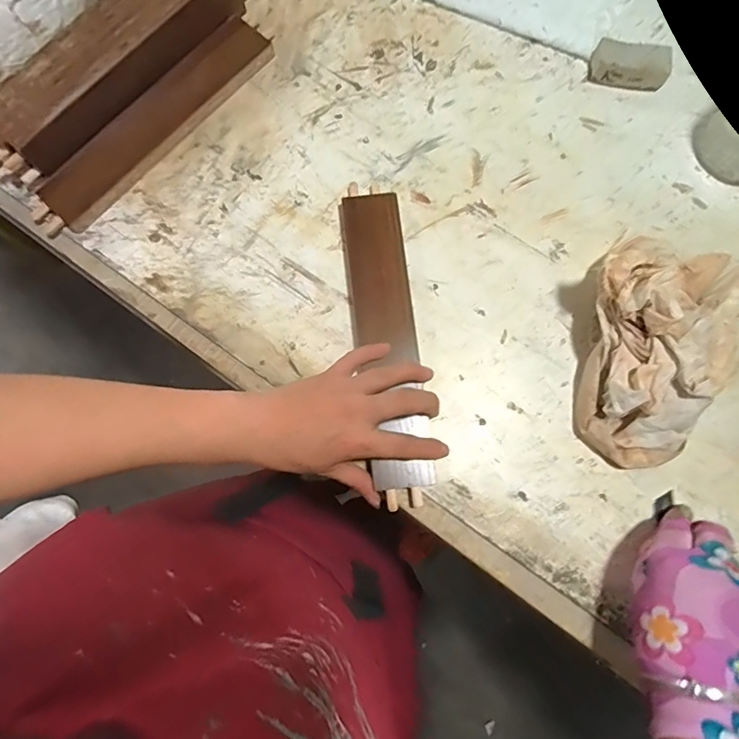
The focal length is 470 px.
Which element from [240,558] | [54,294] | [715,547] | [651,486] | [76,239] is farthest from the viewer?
[54,294]

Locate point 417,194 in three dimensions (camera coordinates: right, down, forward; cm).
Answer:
(4.5, -16.5, 44.3)

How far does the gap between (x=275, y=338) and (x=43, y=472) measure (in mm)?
195

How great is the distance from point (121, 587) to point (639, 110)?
569mm

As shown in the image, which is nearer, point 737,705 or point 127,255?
point 737,705

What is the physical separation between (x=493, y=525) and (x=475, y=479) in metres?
0.04

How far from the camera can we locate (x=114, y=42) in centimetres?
41.5

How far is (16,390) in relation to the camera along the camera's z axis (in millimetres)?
282

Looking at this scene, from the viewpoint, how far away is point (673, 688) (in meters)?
0.29

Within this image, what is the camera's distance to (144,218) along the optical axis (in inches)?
17.20

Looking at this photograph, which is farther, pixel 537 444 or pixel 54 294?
pixel 54 294

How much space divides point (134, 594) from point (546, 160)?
18.49 inches

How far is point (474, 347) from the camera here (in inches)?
16.18

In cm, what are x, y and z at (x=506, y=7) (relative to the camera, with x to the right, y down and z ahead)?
(13.8, -36.5, 47.5)

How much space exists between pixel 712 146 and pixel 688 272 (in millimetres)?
173

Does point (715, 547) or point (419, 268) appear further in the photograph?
point (419, 268)

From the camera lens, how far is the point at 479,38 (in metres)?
0.47

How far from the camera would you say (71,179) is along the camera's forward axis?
0.42 meters

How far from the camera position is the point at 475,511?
1.263ft

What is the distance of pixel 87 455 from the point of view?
0.939 feet

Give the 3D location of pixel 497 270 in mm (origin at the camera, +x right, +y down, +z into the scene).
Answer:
(116, -90, 428)

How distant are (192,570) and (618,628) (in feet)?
1.08

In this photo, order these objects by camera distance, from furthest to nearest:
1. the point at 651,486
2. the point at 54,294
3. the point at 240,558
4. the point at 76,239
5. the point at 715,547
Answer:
the point at 54,294 → the point at 76,239 → the point at 651,486 → the point at 715,547 → the point at 240,558
